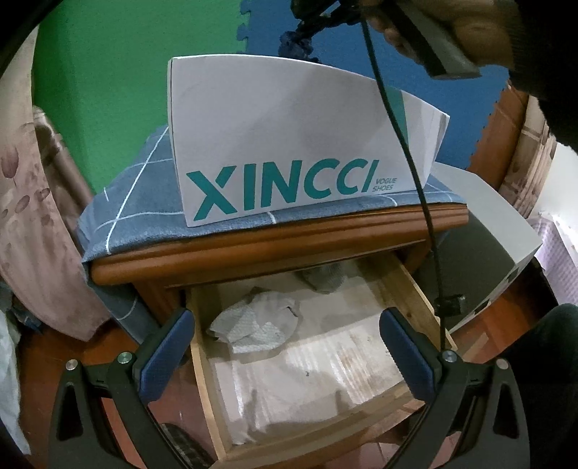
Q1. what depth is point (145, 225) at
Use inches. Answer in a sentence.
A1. Point (145, 225) sits 5.4 inches from the camera.

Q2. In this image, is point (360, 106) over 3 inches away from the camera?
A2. Yes

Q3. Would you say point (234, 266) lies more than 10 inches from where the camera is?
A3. No

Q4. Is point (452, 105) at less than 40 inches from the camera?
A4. Yes

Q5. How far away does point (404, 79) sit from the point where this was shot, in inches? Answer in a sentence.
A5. Point (404, 79) is at a depth of 17.5 inches.

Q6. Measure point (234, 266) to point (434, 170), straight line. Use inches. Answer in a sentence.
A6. A string stretched from point (234, 266) to point (434, 170) would measure 21.7 inches.

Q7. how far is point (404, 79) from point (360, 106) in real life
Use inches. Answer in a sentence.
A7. A straight line from point (360, 106) to point (404, 79) would be 22.3 inches long.

